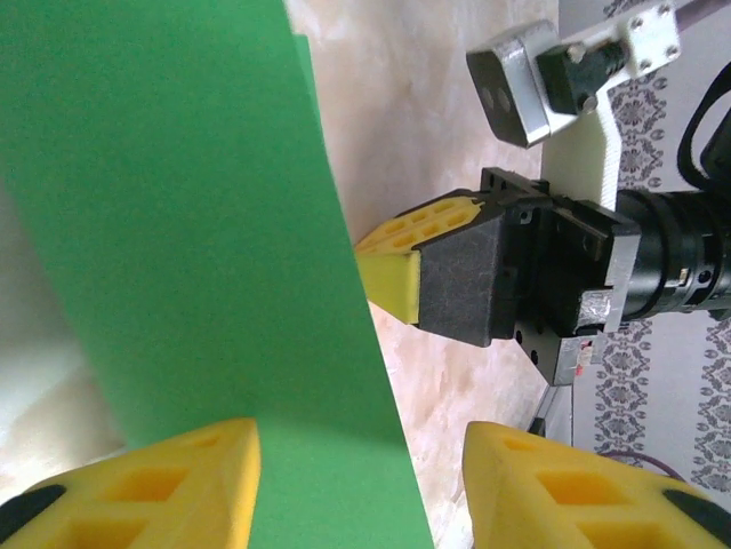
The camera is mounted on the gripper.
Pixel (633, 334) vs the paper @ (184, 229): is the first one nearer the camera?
No.

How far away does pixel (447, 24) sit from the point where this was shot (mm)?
276 millimeters.

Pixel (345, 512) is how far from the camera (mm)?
106 millimeters.

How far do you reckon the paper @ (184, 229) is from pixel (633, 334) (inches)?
28.4 inches.

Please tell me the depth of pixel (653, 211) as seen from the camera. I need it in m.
0.192 meters.

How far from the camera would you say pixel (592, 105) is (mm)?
157 millimeters.

